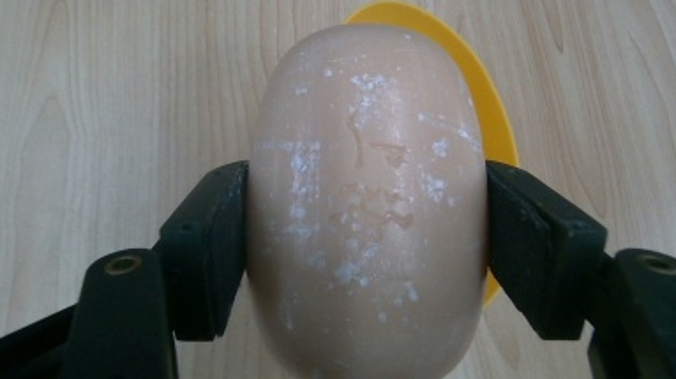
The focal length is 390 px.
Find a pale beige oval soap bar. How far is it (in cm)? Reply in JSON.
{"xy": [368, 182], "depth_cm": 7.5}
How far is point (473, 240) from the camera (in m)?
0.08
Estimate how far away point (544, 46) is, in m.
0.23
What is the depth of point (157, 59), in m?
0.21
